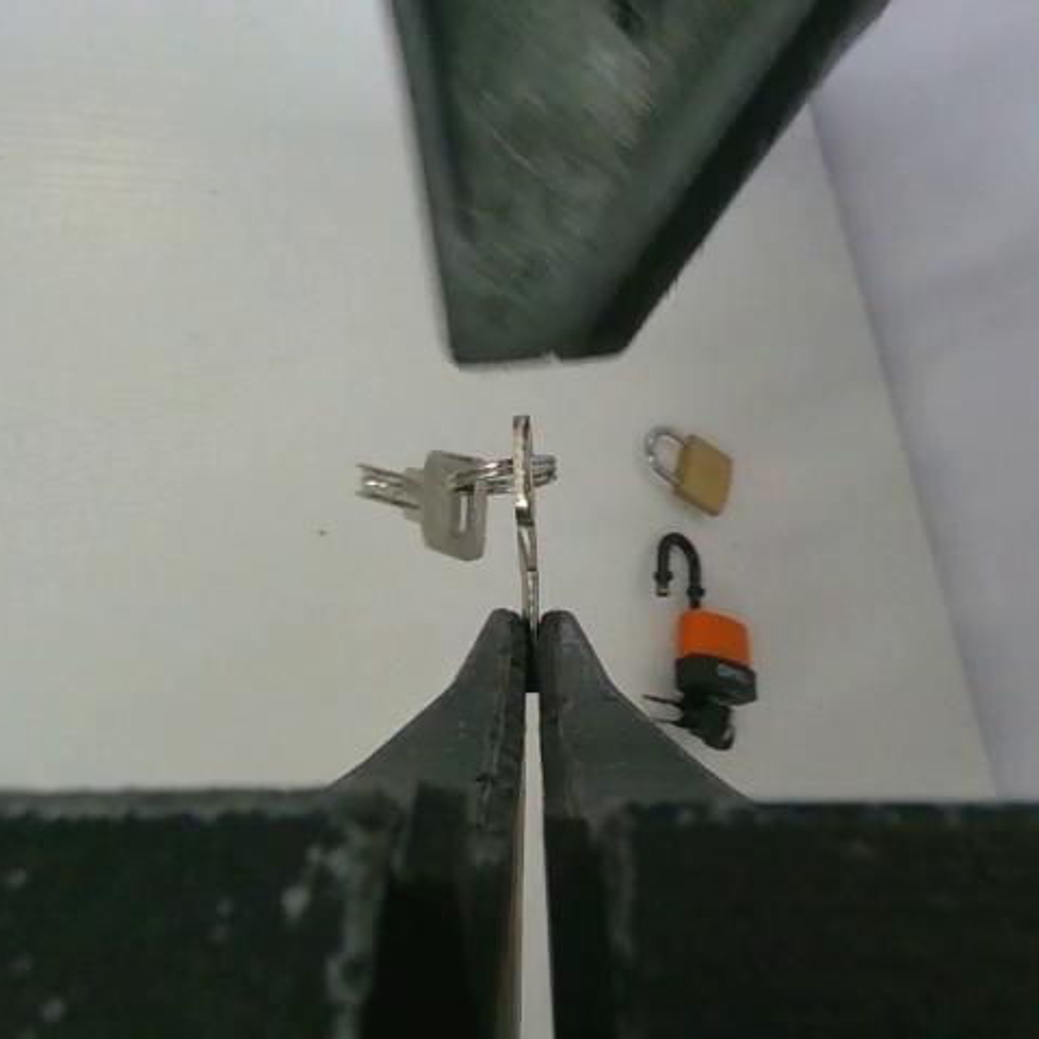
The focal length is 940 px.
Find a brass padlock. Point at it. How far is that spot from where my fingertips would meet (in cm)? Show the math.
Where the fingertips would meet: pixel (531, 633), depth ≈ 14.9 cm
Brass padlock: pixel (698, 477), depth ≈ 51.3 cm
Forward = object depth - fingertip depth = 51.3 - 14.9 = 36.4 cm
Right of the fingertips ≈ 9.0 cm
Down from the fingertips ≈ -4.2 cm
Total distance = √(forward² + right² + down²) = √(36.4² + 9.0² + (-4.2)²) = 37.7 cm
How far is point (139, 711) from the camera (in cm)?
33.9
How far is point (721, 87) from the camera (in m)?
0.087
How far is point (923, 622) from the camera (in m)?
0.630
